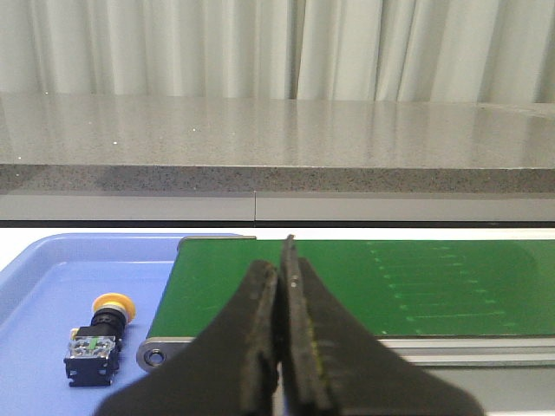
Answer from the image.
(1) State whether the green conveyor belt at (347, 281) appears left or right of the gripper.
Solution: right
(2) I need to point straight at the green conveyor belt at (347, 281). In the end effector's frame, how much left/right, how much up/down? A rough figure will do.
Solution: right: 0.06 meters / down: 0.13 meters
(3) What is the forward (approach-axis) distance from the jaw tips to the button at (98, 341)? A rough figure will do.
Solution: about 0.19 meters
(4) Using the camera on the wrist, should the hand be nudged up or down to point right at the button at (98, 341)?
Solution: down
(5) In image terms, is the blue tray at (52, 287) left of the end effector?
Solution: yes
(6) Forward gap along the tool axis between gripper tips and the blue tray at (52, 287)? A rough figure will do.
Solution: about 0.30 meters
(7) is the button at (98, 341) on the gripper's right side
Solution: no
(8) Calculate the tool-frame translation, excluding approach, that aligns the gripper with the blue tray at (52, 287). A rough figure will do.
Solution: left: 0.24 meters / down: 0.19 meters
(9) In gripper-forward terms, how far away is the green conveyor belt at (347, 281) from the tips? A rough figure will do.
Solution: about 0.22 meters
